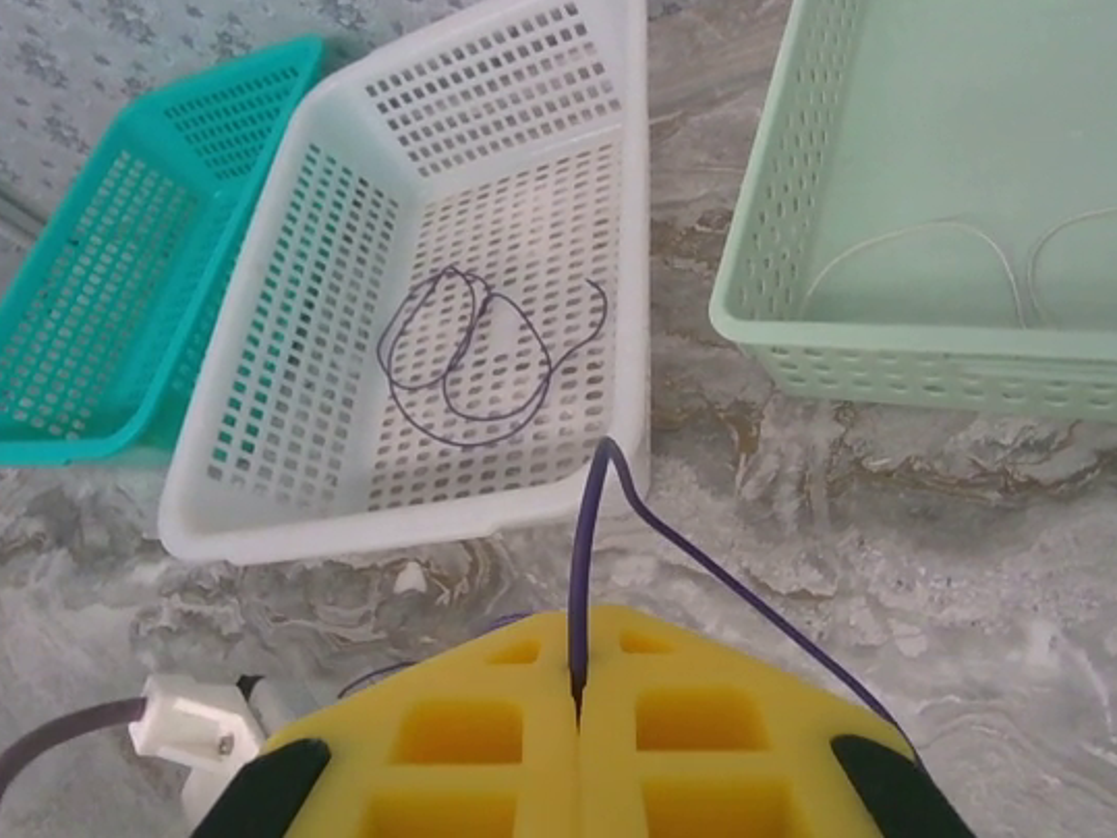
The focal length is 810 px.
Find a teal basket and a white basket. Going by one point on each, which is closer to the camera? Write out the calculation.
Teal basket: at (79, 372), depth ≈ 65.7 cm
White basket: at (479, 144), depth ≈ 57.6 cm
Compare the depths: 57.6 < 65.7
Answer: white basket
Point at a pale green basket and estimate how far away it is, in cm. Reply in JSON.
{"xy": [1006, 54], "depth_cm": 43.7}
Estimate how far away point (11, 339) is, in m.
0.621
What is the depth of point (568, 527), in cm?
41.6
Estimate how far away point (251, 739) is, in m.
0.249
